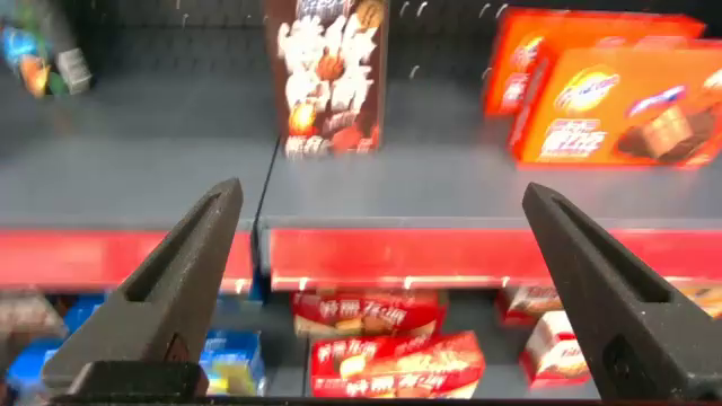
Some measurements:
Question: From this vantage point, how far off is the spot at pixel (x=376, y=17) (mm)? Digits only.
Answer: 259

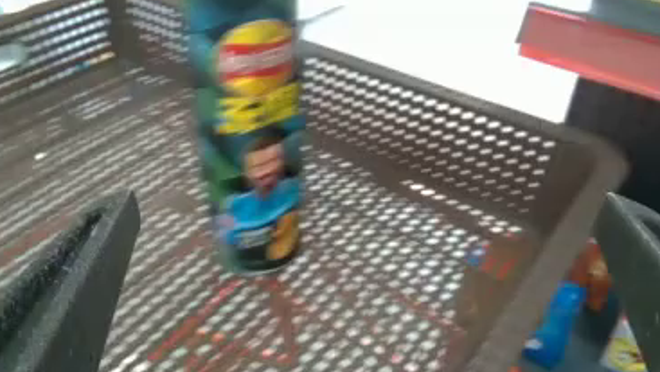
Question: From this vantage point, how far off is the spot at pixel (x=151, y=290) (mm)? Digits only.
Answer: 407

